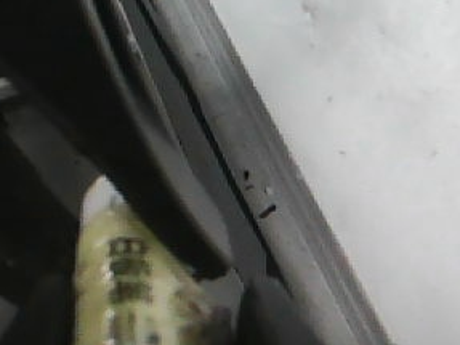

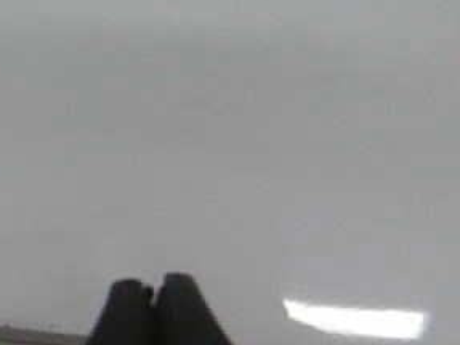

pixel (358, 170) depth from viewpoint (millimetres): 206
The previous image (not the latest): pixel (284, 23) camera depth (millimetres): 246
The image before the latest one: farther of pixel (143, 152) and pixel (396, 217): pixel (396, 217)
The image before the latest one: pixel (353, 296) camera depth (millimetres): 220
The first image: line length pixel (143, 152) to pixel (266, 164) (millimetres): 126
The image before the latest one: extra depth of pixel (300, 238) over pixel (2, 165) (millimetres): 99
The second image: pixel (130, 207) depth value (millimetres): 207
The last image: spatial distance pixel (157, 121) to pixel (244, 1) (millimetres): 39
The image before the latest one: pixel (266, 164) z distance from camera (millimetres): 240
